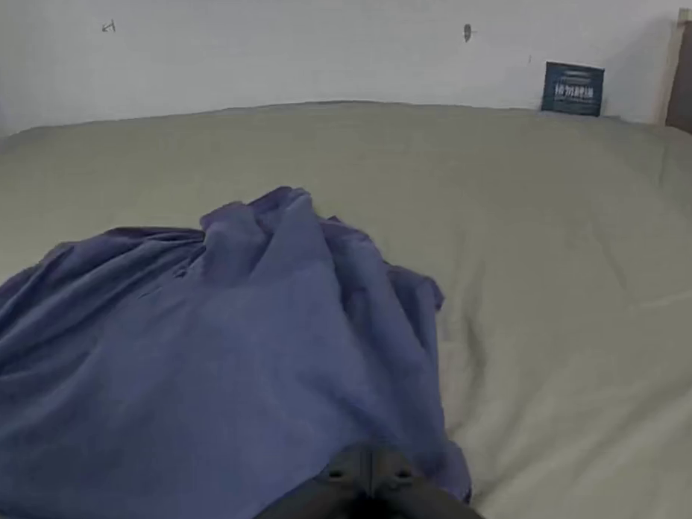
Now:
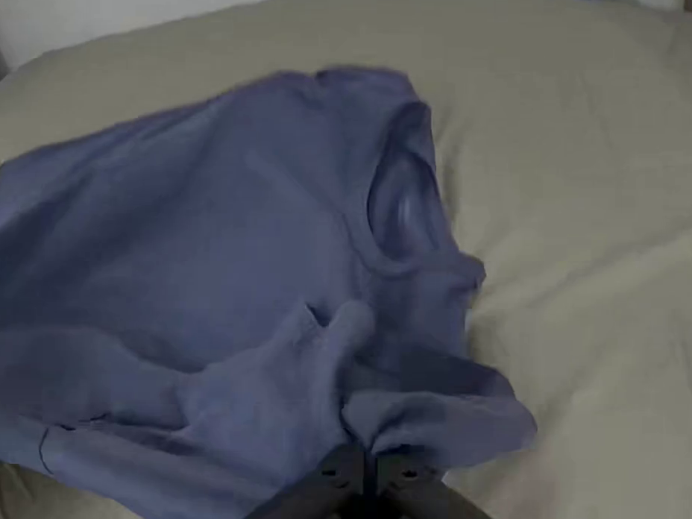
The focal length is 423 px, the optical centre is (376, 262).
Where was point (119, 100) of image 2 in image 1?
[102, 200]
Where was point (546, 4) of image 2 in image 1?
[535, 126]
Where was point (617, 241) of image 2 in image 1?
[642, 396]
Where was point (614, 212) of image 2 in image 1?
[637, 362]
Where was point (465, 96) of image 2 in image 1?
[475, 234]
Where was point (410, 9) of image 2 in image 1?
[406, 129]
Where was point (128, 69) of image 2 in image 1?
[113, 165]
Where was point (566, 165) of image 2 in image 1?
[585, 314]
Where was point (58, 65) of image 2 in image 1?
[41, 145]
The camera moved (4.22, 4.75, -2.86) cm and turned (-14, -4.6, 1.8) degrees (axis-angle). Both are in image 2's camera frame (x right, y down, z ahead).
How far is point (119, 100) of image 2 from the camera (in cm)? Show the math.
Same point in image 1: (102, 200)
Lens distortion: too large to triangulate
Estimated depth ≈ 59.0 cm
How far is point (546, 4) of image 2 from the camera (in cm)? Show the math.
Same point in image 1: (535, 126)
Lens distortion: too large to triangulate
Estimated depth ≈ 74.5 cm
